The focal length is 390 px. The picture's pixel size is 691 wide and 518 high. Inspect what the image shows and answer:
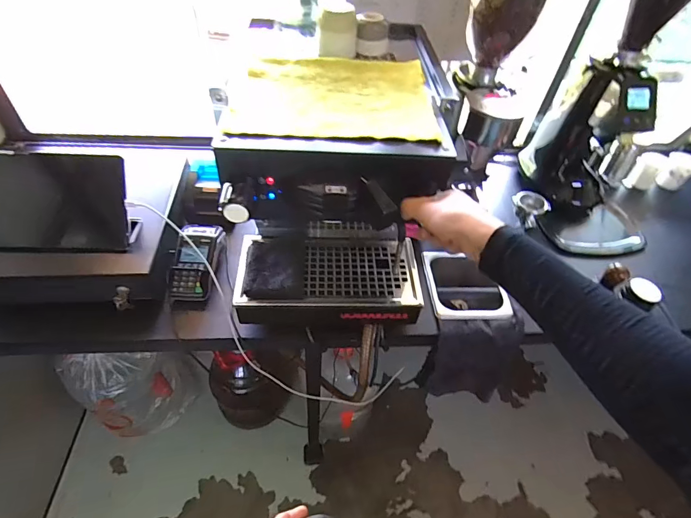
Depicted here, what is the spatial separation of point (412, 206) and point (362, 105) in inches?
7.16

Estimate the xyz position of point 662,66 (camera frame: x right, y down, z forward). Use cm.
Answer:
(158.1, -96.0, 195.6)

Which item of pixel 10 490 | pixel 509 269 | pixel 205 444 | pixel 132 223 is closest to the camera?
pixel 509 269

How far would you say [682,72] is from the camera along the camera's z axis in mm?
1859

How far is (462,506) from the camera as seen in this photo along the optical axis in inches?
55.13

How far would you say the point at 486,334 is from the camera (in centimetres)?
73.8

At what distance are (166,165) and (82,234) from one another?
16.57 inches

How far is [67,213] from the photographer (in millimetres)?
1322

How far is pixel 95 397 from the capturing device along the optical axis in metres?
1.207

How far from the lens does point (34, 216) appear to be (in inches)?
48.14

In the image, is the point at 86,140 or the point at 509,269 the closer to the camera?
the point at 509,269

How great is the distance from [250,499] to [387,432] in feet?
1.801

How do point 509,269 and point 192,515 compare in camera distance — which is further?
point 192,515

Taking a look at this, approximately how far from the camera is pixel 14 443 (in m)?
1.108

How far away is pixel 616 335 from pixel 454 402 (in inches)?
55.90

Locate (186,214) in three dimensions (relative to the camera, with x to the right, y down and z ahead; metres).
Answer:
(-0.357, -0.100, 0.882)

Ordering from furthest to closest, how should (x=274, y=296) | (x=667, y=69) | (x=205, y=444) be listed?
1. (x=667, y=69)
2. (x=205, y=444)
3. (x=274, y=296)

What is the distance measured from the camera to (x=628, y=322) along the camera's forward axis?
1.032 feet

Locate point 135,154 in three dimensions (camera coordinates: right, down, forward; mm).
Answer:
(-660, -329, 1235)

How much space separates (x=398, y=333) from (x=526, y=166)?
0.616 metres

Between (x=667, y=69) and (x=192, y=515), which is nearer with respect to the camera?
(x=192, y=515)

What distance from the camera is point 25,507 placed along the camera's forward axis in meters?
1.186

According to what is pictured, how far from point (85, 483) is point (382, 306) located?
4.550 ft
